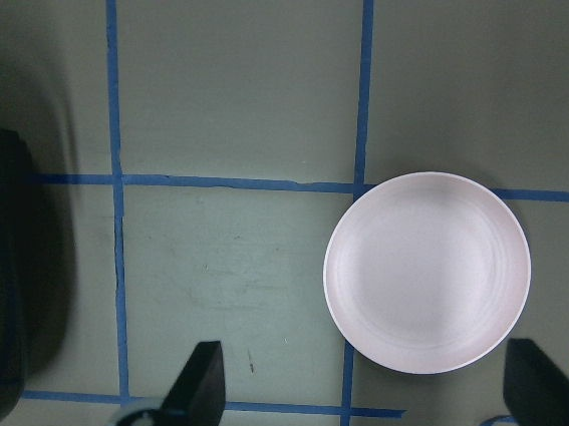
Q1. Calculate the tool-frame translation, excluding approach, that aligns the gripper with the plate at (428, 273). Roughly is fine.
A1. You'd move 80mm right and 60mm down.

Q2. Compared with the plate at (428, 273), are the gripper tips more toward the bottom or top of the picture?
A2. The gripper tips are closer to the bottom edge than the plate at (428, 273).

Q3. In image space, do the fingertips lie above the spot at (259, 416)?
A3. Yes.

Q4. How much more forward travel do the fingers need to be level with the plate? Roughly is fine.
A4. Close to 307mm.

